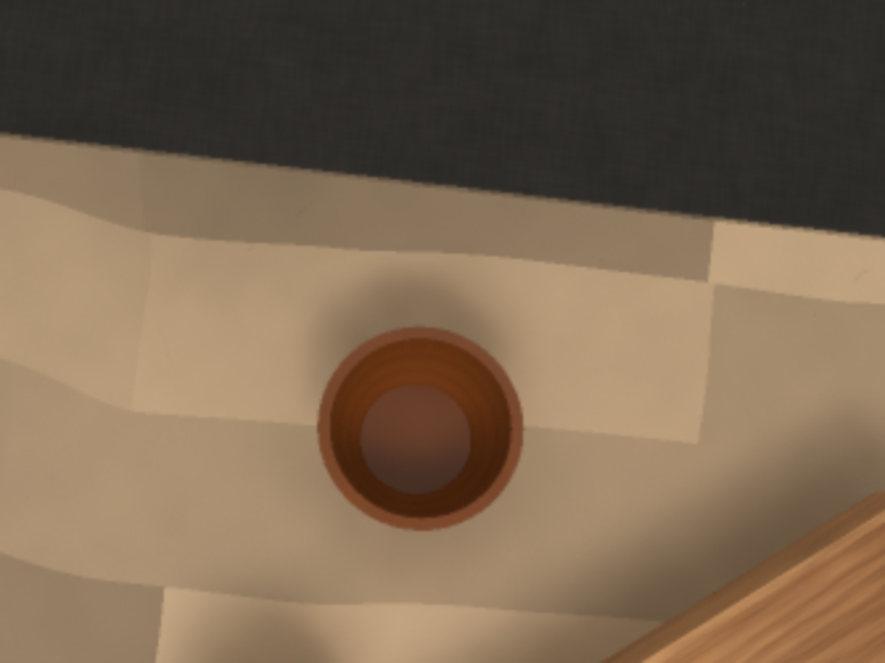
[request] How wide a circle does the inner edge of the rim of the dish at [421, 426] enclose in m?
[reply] 0.045 m
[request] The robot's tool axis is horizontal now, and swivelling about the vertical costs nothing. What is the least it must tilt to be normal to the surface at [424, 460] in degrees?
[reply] 90 degrees
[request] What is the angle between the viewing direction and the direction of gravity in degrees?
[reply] 16 degrees
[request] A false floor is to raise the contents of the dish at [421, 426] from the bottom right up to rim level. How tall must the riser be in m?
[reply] 0.019 m
